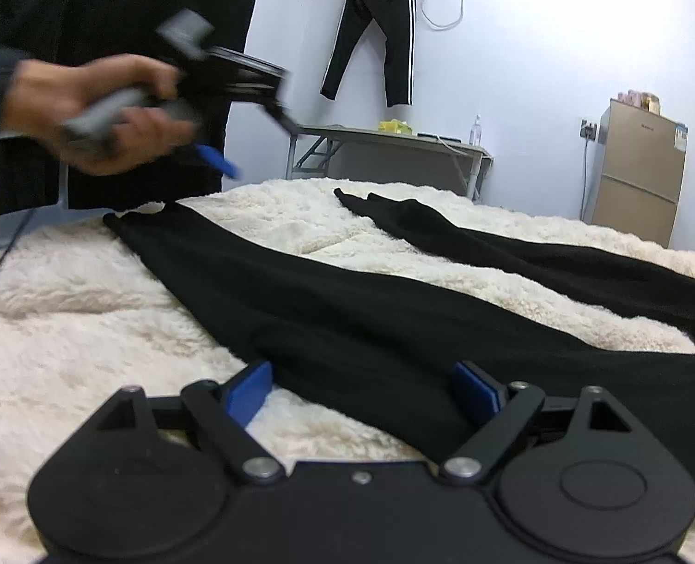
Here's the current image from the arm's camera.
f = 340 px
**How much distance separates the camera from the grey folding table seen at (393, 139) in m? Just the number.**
1.34

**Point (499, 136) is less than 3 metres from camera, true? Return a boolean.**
true

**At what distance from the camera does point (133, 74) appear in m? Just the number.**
0.18

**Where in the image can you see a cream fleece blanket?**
(102, 316)

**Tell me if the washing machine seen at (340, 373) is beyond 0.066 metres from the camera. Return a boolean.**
can't see any washing machine

